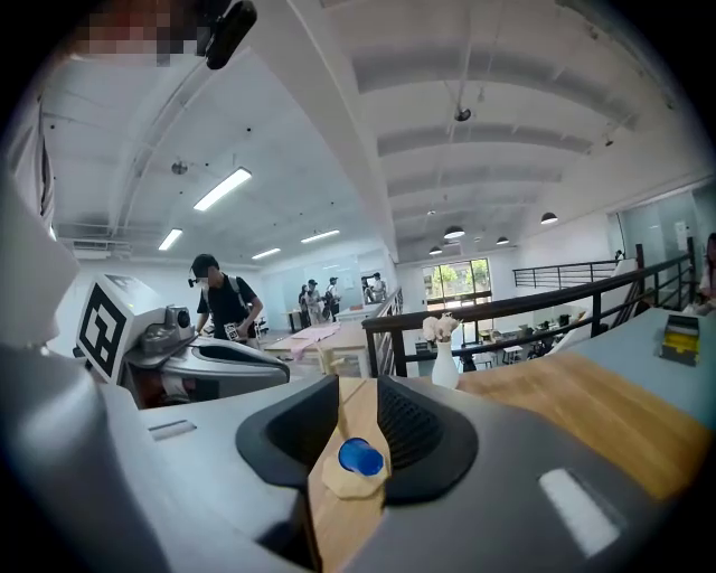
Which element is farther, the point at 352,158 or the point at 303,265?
the point at 303,265

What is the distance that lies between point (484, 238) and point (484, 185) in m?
2.854

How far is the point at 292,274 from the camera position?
5862mm

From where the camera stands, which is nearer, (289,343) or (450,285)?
(289,343)

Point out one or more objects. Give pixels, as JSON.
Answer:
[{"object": "blue cup", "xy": [360, 458]}]

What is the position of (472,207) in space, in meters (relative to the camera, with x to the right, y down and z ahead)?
(3.880, -2.767, 4.669)

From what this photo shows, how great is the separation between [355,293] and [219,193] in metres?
4.443

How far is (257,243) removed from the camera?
227.85 inches

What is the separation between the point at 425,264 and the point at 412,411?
22.703 ft

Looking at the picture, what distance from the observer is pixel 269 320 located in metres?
6.043

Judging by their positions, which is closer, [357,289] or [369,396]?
[369,396]

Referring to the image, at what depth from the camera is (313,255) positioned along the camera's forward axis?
5785 mm

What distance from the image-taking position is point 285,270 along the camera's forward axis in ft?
19.442

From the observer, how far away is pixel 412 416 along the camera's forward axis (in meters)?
0.076

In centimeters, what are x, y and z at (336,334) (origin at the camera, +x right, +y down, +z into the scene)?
(-21.3, 45.7, 172.0)

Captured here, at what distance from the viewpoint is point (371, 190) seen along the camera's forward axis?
1621mm

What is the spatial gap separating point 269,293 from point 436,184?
21.444ft

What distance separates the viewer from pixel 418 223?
575.6 centimetres
